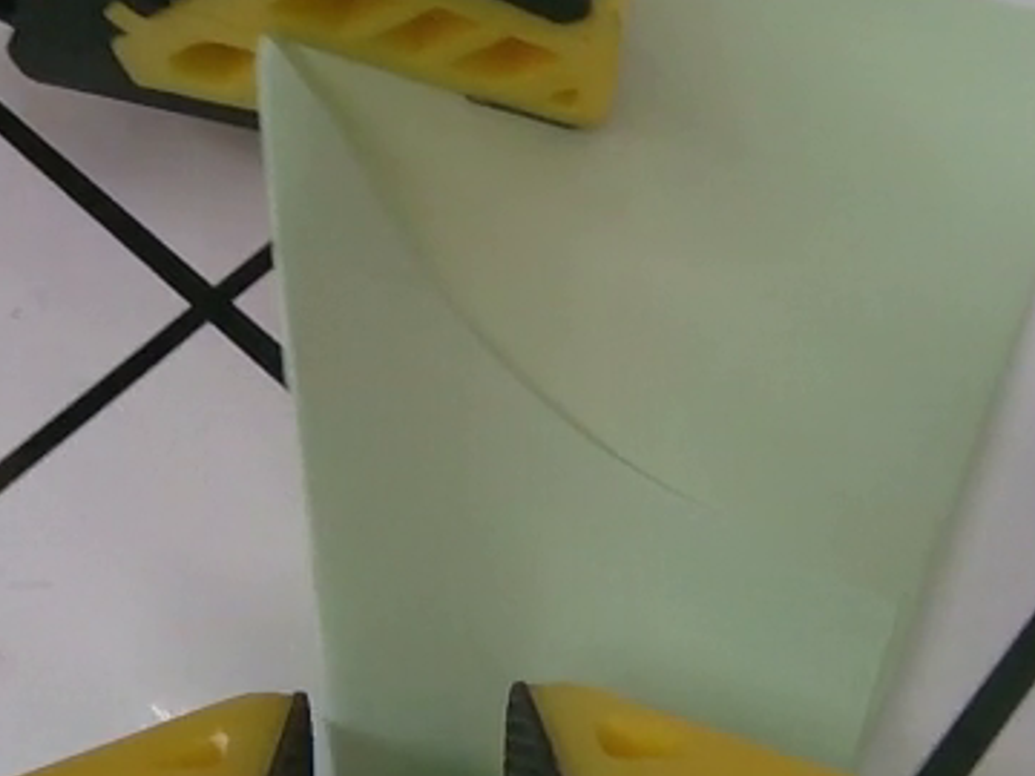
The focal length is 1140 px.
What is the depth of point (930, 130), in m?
0.157
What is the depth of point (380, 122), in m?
0.144
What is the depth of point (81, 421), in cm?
14.5
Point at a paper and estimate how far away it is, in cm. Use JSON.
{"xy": [705, 352], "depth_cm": 14.1}
